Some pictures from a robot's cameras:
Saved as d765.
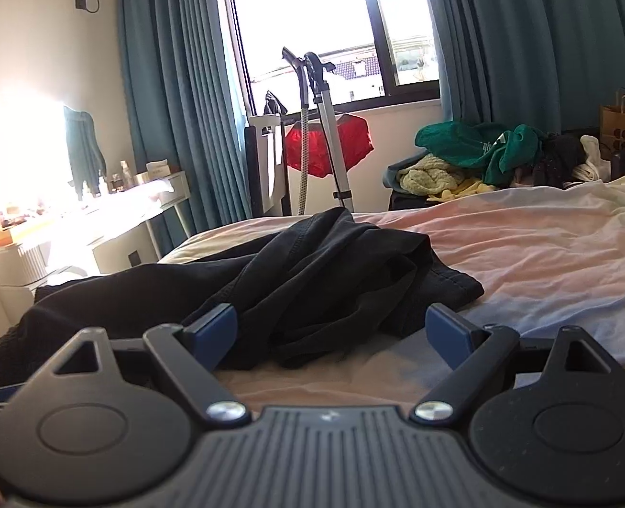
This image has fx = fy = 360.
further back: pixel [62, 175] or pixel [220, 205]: pixel [220, 205]
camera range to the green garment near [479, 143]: 1.44 metres
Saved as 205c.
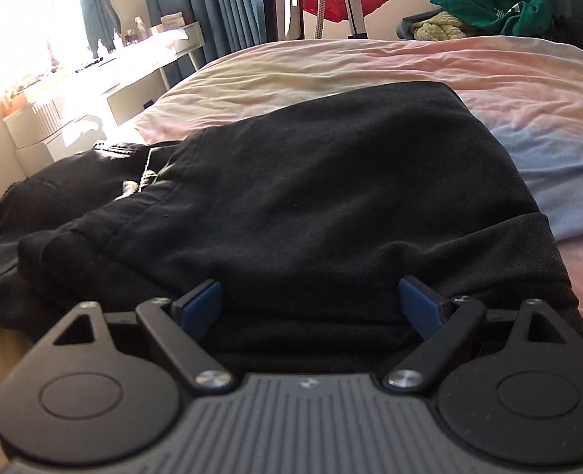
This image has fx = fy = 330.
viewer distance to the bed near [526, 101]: 0.34 metres
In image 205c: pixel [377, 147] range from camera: 0.21 metres
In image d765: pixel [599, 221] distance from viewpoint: 0.49 metres
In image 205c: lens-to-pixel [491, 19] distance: 1.01 metres
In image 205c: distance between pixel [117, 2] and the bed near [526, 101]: 2.09 metres
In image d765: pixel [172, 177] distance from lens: 1.84 metres
